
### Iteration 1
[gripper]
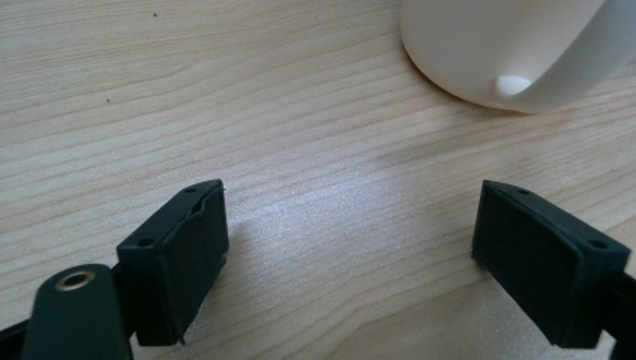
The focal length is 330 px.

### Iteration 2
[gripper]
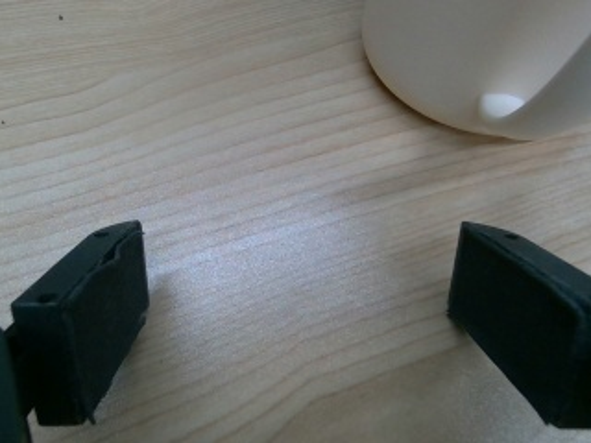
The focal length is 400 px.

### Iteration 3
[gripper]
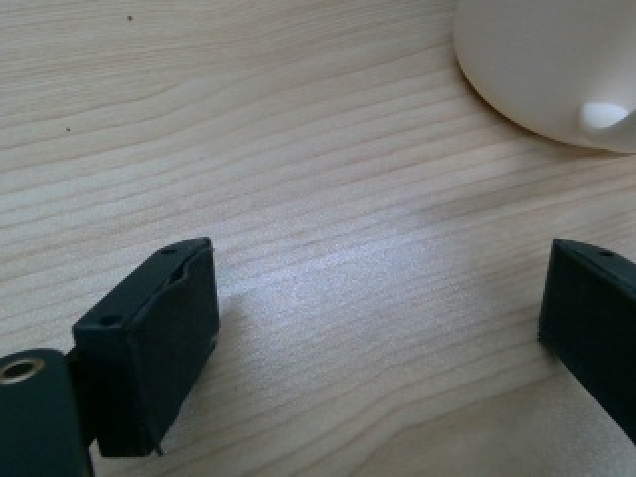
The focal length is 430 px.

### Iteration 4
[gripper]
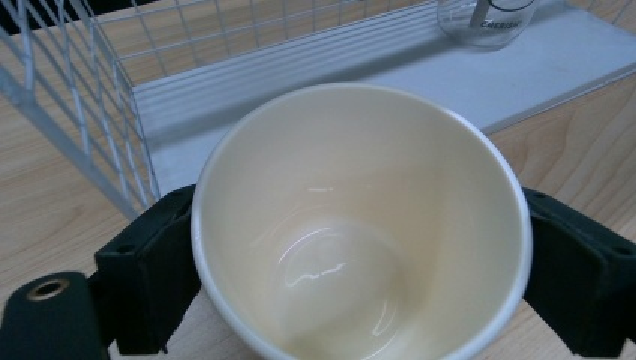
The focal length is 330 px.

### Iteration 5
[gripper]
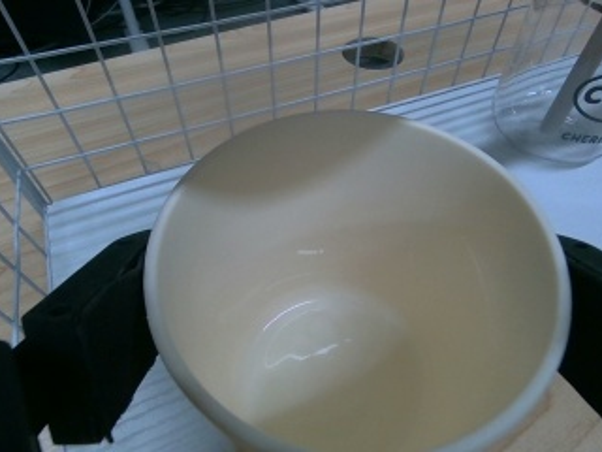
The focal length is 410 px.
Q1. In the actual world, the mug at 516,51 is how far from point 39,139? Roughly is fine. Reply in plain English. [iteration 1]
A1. The mug at 516,51 and point 39,139 are 0.17 metres apart.

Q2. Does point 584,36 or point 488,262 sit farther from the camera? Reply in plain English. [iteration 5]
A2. Comparing how far point 584,36 and point 488,262 are from the camera, the farther is point 584,36.

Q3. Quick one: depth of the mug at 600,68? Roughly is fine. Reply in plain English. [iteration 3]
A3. Along the camera's viewing axis, the mug at 600,68 is 0.10 metres out.

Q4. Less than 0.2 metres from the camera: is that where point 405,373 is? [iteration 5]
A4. Yes.

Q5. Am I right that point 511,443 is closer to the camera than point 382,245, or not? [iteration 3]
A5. Yes.

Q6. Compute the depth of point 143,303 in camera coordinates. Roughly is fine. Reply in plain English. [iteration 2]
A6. Looking through the camera, point 143,303 is about 0.09 metres away.

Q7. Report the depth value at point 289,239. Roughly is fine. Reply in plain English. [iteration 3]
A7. The distance from the camera to point 289,239 comes out to 0.12 metres.

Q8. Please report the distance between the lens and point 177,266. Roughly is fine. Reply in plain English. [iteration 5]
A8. From the lens, point 177,266 is about 0.08 metres away.

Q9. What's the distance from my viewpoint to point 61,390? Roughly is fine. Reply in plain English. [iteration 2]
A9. The scene depth at point 61,390 is 0.06 metres.

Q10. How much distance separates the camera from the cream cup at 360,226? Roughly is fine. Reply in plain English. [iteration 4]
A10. Measured from the camera, the cream cup at 360,226 is 0.13 metres away.

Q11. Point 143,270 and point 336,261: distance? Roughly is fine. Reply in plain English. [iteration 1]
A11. As the crow flies, point 143,270 to point 336,261 is 0.06 metres.

